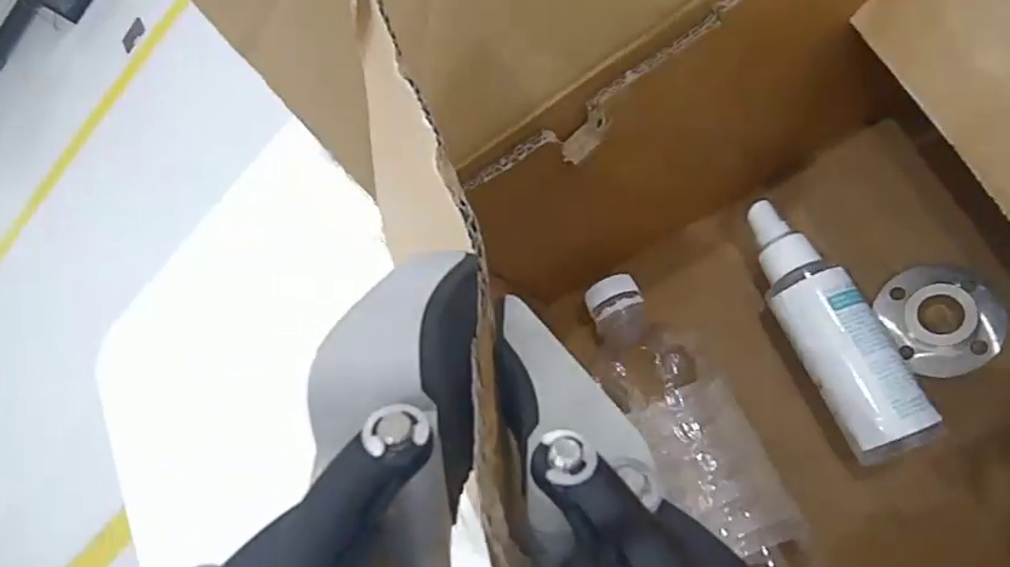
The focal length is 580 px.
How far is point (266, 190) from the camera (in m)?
0.552
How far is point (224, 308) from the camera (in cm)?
54.6
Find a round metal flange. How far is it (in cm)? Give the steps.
Position in the image: (942, 315)
Edges: (912, 267), (977, 368)
Size in pixels = sqrt((977 - 912)^2 + (368 - 267)^2) = 120 px
Actual size: about 5.3 cm
Depth = focal length * actual size / size in pixels = 580 * 5.3 / 120 = 25.6 cm
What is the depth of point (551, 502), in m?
0.088
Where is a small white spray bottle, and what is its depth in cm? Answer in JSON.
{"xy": [873, 395], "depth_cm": 24.2}
